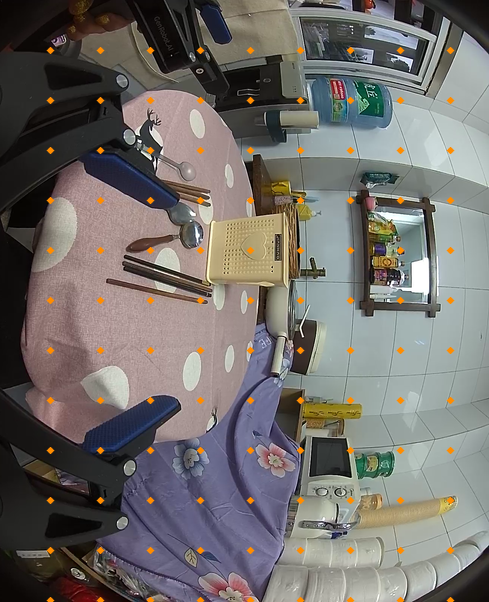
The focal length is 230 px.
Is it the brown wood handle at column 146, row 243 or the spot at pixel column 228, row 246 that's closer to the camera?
brown wood handle at column 146, row 243
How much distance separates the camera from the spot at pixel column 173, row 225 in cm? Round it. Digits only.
34
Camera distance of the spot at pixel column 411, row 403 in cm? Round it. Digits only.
121
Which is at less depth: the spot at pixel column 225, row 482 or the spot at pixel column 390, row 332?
spot at pixel column 225, row 482
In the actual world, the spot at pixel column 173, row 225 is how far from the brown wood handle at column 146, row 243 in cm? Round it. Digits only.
8
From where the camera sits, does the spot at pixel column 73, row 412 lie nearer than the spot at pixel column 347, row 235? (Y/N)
Y
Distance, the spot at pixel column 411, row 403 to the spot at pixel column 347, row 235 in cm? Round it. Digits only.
126
